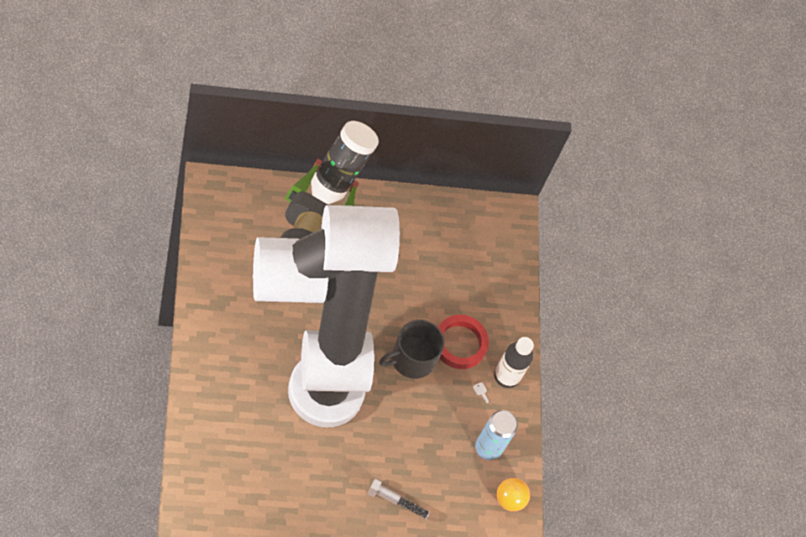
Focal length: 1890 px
Question: Straight-line distance, the mug @ [416, 349] to pixel [506, 79]? (in cm)
Answer: 150 centimeters

Question: What is the Euclidean distance between the bolt @ [395, 498] and the can @ [496, 435]? (in cm)
Answer: 22 centimeters

Question: depth of the bolt @ [395, 498]
(in cm)
Answer: 345 centimeters

Question: Between pixel [289, 212] and the bottle @ [343, 162], how far is it? (in cm)
Answer: 16 centimeters

Question: Along the viewing direction, how far away is the bottle @ [343, 162]? (in cm)
Answer: 344 centimeters

